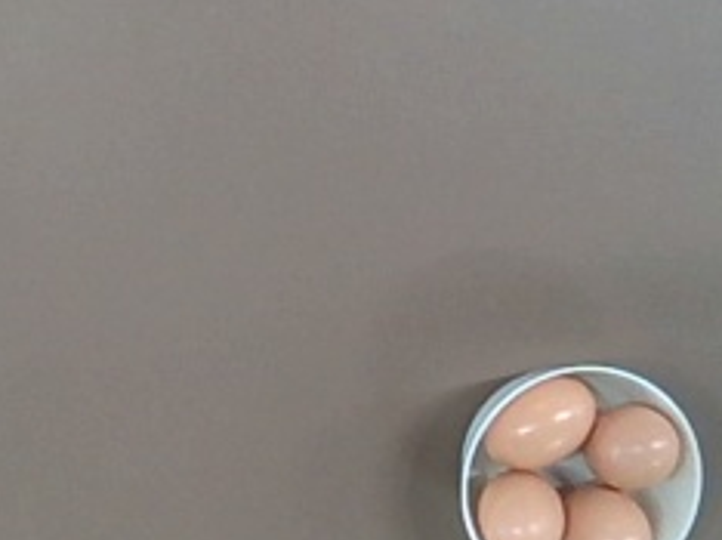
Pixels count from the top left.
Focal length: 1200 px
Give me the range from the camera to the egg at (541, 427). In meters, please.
0.575 m.
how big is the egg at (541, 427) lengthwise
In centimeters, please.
5.4 cm.
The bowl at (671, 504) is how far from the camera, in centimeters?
58.5 cm.
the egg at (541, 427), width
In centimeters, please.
3.7 cm.
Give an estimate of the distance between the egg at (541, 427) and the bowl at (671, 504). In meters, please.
0.079 m.
